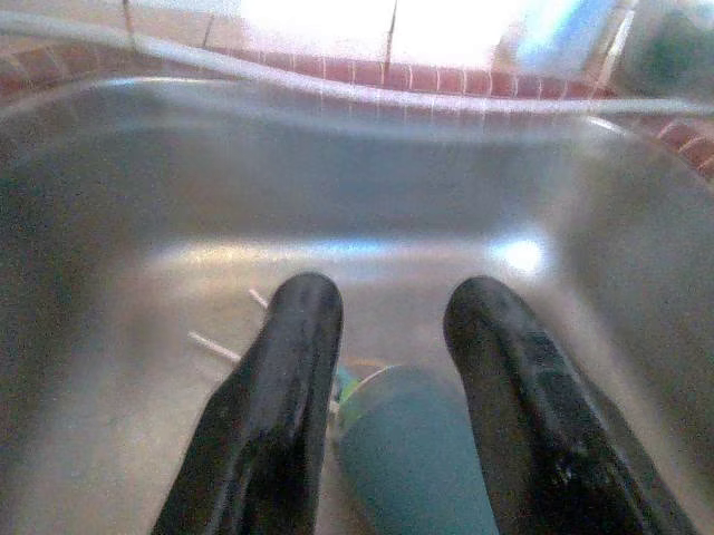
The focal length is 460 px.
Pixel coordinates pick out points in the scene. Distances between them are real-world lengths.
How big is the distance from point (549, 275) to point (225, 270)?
25.2 centimetres

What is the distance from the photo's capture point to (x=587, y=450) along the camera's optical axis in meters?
0.06

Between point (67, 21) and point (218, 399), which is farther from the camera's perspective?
point (67, 21)

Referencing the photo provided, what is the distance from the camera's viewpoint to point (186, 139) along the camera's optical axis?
0.892 feet

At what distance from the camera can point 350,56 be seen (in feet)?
0.91

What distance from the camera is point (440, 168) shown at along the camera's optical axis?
12.44 inches

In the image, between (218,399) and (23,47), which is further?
(23,47)

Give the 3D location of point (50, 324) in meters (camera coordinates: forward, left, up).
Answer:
(0.231, 0.160, -0.031)

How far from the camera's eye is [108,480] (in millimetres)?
226

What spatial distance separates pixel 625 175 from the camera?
0.998 feet

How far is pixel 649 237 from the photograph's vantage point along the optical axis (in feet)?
0.97

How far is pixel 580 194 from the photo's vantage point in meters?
0.33

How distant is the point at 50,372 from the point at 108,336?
0.149 feet

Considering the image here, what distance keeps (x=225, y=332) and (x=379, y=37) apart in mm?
225

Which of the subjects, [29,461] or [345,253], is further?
[345,253]

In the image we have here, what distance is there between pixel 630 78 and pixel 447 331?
11.51 inches

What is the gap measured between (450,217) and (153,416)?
0.806 ft

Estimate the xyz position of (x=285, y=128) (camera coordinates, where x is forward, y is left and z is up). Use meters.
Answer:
(0.281, 0.047, 0.085)

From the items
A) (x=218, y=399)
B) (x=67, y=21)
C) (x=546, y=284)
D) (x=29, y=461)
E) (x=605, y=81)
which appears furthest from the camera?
(x=546, y=284)

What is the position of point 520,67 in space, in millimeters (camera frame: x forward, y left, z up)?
(299, -107, 132)

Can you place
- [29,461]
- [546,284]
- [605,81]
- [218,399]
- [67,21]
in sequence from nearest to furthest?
1. [218,399]
2. [29,461]
3. [67,21]
4. [605,81]
5. [546,284]

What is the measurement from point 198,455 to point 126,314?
26.1cm

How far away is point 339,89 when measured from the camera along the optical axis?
0.869 feet
